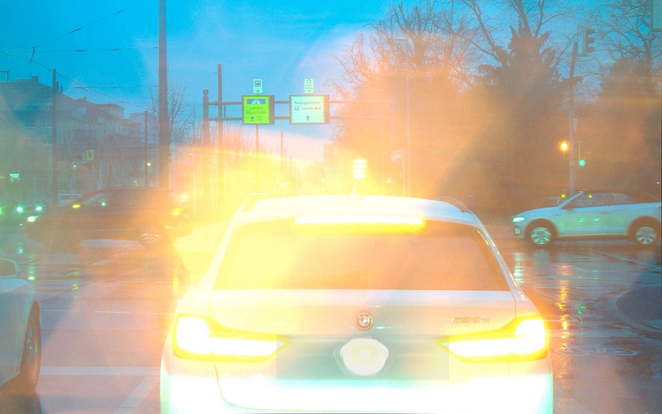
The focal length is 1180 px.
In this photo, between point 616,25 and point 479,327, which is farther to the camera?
point 616,25

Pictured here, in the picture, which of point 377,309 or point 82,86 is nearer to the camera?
point 377,309

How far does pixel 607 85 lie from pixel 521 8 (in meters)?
1.63

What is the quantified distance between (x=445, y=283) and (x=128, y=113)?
45056 mm

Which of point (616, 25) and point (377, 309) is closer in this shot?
point (377, 309)

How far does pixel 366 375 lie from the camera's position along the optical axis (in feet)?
15.9

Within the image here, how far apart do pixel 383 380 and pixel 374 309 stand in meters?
0.29

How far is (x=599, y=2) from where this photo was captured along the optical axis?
54.2ft

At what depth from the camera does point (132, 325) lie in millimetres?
4879

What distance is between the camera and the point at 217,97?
6929 cm

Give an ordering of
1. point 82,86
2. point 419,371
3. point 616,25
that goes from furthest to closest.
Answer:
point 82,86 → point 616,25 → point 419,371

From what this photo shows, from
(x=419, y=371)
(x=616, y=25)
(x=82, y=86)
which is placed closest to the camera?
(x=419, y=371)

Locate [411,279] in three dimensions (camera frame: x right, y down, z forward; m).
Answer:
(0.34, 0.31, 4.89)

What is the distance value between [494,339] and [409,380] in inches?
15.5

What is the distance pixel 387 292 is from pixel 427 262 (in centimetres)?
21

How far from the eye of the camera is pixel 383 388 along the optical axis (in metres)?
4.86

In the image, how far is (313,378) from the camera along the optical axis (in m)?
4.83

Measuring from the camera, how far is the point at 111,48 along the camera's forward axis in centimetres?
4850

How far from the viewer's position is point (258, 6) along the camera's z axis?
6859 cm

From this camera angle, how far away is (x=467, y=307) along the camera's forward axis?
492cm

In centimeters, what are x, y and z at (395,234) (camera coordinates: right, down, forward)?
(27, 13, 488)

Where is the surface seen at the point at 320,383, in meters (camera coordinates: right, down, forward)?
(-0.03, 0.74, 4.85)

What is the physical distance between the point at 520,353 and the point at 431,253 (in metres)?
0.55
